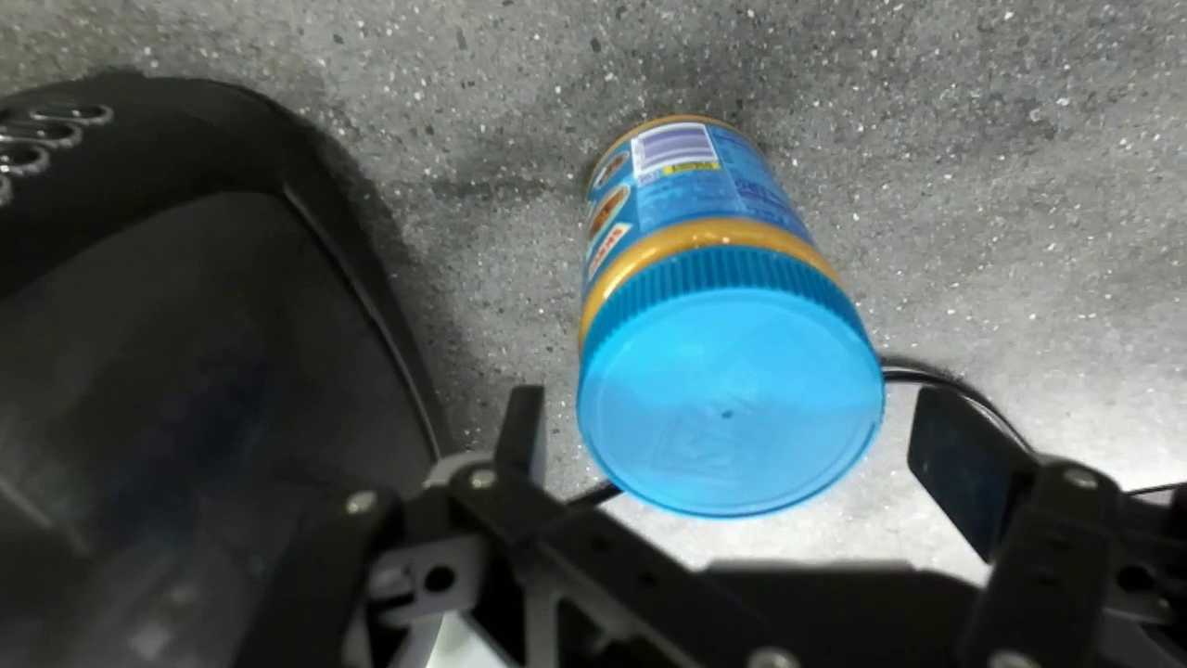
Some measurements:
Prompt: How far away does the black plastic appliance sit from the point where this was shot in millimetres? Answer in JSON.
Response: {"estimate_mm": 191}

